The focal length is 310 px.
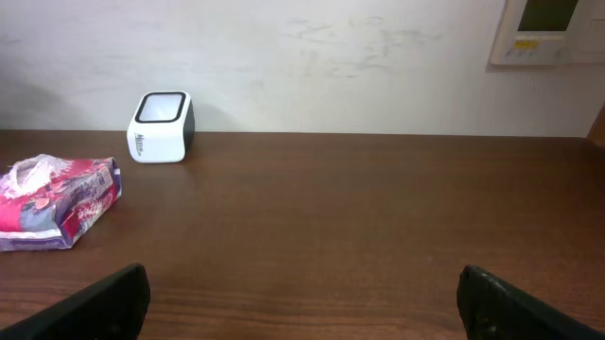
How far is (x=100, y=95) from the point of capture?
0.606 meters

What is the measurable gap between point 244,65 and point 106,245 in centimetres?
37.8

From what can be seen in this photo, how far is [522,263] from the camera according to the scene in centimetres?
32.5

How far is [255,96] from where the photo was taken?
1.971 feet

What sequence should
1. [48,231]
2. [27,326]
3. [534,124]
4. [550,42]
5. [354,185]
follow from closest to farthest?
[27,326]
[48,231]
[354,185]
[550,42]
[534,124]

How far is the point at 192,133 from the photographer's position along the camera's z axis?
58.4 cm

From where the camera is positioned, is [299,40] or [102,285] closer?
[102,285]

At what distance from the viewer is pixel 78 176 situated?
14.16 inches

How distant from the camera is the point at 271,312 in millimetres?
272

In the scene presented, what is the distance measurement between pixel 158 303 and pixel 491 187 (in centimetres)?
46.1

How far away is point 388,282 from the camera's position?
11.84 inches

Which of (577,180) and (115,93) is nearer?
(577,180)

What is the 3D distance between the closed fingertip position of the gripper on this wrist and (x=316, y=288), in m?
0.216

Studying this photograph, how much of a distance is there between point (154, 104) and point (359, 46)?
1.239 ft

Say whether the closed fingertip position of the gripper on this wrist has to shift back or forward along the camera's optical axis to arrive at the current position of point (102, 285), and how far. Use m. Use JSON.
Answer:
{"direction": "back", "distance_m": 0.018}

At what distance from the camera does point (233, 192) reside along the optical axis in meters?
0.440

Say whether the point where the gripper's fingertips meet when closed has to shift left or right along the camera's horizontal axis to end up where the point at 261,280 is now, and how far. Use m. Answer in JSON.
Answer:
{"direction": "left", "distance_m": 0.038}

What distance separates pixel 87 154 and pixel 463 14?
70.3cm

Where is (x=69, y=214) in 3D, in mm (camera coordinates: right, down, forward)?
(-250, 50, 330)

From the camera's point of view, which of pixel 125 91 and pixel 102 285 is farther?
pixel 125 91

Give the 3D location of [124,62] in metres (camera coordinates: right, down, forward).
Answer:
(-0.331, -0.200, 0.574)

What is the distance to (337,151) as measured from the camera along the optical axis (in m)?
0.557

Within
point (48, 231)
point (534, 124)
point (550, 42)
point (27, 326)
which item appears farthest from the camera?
point (534, 124)

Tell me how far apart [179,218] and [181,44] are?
0.341 m

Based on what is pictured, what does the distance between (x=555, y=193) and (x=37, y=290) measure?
0.649m

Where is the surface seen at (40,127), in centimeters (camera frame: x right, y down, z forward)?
(-55.1, -8.7, 64.4)

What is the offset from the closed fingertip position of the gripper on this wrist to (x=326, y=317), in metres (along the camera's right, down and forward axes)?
(0.024, 0.096, 0.173)
